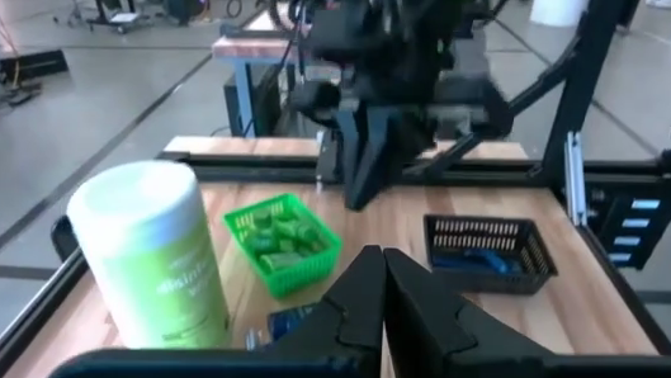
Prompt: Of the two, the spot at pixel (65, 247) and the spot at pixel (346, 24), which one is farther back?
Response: the spot at pixel (65, 247)

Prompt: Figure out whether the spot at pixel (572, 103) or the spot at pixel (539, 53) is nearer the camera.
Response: the spot at pixel (572, 103)

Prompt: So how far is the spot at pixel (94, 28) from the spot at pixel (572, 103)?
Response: 6.64 m

